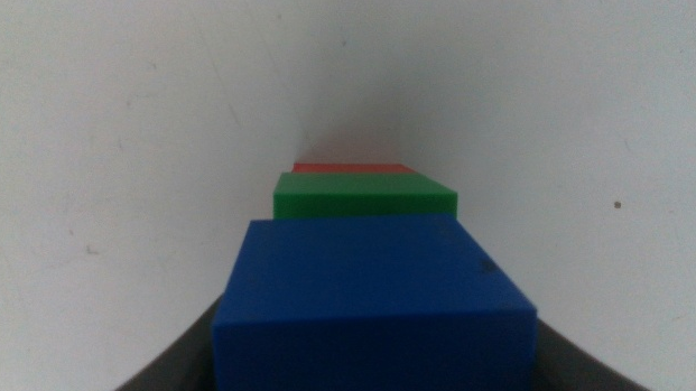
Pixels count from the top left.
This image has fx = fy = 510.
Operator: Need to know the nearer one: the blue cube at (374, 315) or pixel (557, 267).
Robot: blue cube at (374, 315)
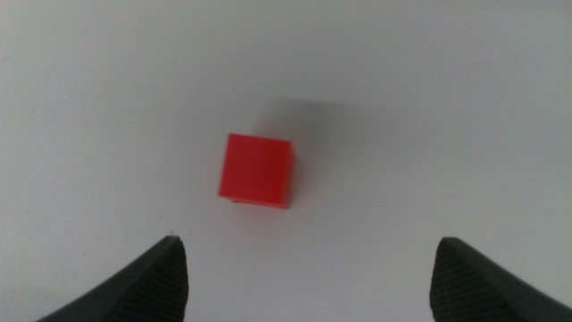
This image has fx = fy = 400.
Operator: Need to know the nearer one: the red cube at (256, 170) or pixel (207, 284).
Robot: red cube at (256, 170)
